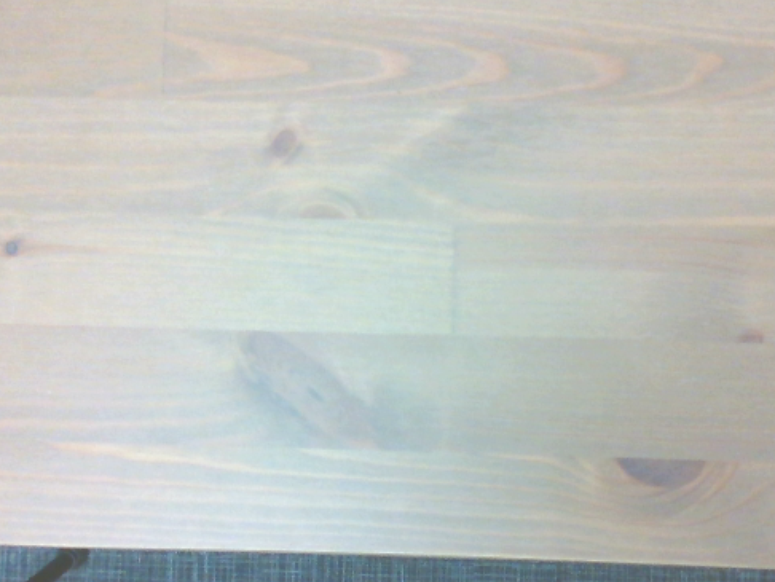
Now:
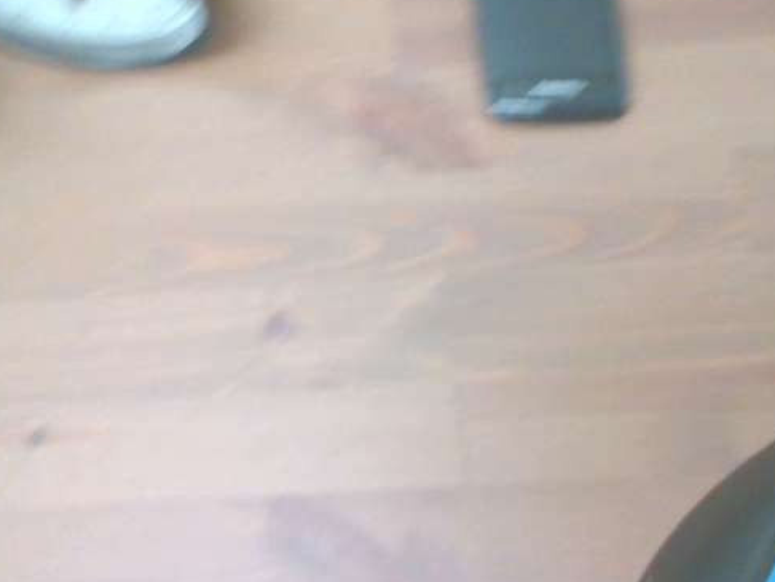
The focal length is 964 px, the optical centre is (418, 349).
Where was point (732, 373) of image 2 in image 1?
[748, 233]
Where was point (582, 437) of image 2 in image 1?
[587, 287]
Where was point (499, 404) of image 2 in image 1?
[504, 246]
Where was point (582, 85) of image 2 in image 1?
out of view
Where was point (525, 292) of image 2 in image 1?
[541, 133]
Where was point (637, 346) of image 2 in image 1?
[652, 198]
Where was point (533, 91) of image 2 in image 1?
out of view
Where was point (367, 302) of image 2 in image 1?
[376, 130]
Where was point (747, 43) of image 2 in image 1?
out of view
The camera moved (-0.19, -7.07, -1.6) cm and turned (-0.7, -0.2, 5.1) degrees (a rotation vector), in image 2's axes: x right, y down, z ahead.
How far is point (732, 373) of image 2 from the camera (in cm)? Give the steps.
Same point in image 1: (748, 233)
Lens distortion: small
Corrected for the turn = (748, 233) rotated by (0.7, 0.2, -5.1) degrees = (740, 192)
Disparity in y = 192 - 373 = -181 px
Pixels from centre = 192 - 349 = -157 px
Depth = (focal length * move down - pixels from centre * move ahead) / disparity = (964 * (-7.07) - (-157) * (-1.6)) / (-181) = (-6815.48 - 251.2) / (-181) = -7066.68 / (-181) = 39.0 cm
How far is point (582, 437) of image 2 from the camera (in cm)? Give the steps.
Same point in image 1: (587, 287)
Lens distortion: small
Corrected for the turn = (587, 287) rotated by (0.7, 0.2, -5.1) degrees = (584, 260)
Disparity in y = 260 - 437 = -177 px
Pixels from centre = 260 - 349 = -89 px
Depth = (focal length * move down - pixels from centre * move ahead) / disparity = (964 * (-7.07) - (-89) * (-1.6)) / (-177) = (-6815.48 - 142.4) / (-177) = -6957.88 / (-177) = 39.3 cm
